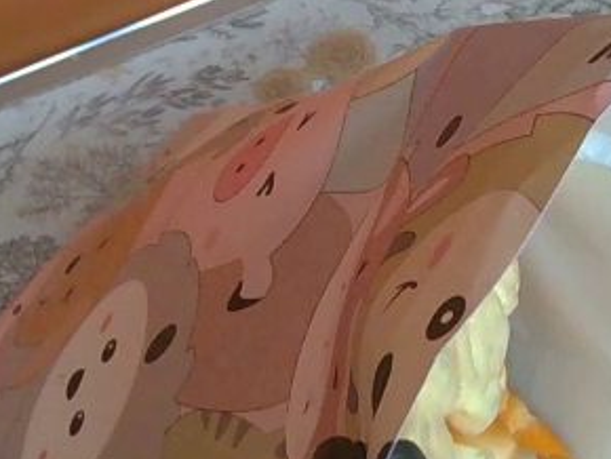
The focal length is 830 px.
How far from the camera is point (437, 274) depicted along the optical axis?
11.2 cm

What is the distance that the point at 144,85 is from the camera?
0.471m

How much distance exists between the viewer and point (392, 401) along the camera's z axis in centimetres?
9.6

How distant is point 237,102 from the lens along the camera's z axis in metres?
0.458

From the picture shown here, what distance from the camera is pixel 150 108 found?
1.516ft

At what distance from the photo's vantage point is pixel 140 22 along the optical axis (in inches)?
20.24

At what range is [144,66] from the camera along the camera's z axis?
47.9 cm

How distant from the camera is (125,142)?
0.453 meters

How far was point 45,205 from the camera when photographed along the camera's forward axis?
438mm
